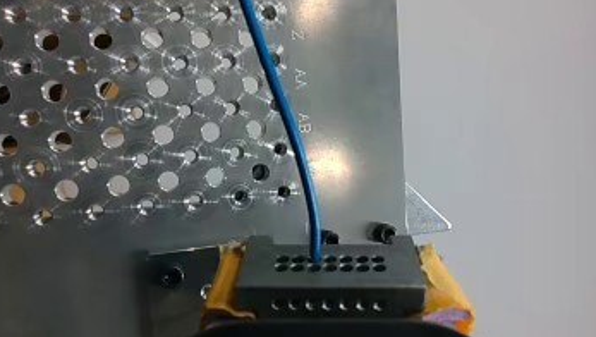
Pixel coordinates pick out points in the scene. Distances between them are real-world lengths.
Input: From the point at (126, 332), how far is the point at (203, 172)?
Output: roughly 7.7 cm
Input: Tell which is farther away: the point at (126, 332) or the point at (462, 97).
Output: The point at (462, 97) is the more distant one.
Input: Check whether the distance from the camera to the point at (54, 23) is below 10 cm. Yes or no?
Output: no
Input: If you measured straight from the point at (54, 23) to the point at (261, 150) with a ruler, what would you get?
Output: roughly 9.7 cm
